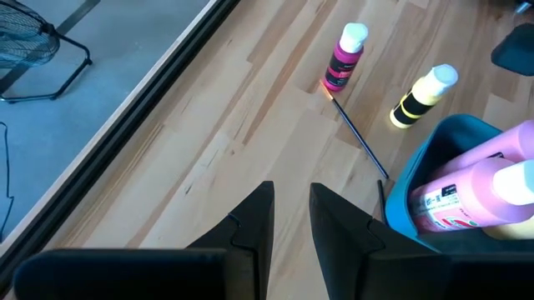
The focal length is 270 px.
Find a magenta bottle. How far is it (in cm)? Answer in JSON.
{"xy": [349, 47], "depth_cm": 30.7}
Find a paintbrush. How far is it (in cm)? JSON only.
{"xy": [327, 92], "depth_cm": 38.4}
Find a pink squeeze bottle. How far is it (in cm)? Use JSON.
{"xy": [481, 197], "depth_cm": 19.3}
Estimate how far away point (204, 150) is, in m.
0.351
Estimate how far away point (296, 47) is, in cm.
41.1
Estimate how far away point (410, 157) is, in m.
0.318
